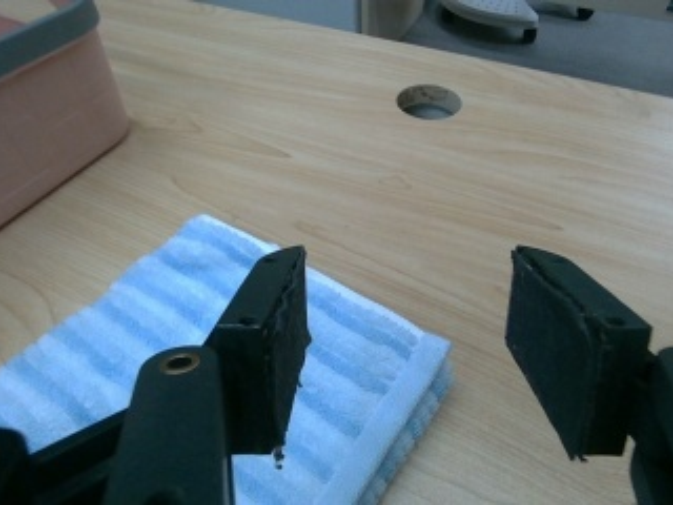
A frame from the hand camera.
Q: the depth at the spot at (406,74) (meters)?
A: 0.370 m
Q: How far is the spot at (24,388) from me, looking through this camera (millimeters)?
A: 182 mm
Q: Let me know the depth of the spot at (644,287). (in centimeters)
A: 22.1 cm
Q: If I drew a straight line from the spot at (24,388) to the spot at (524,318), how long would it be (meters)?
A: 0.186 m
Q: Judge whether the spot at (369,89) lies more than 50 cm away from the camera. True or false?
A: false
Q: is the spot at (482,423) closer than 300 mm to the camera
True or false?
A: true
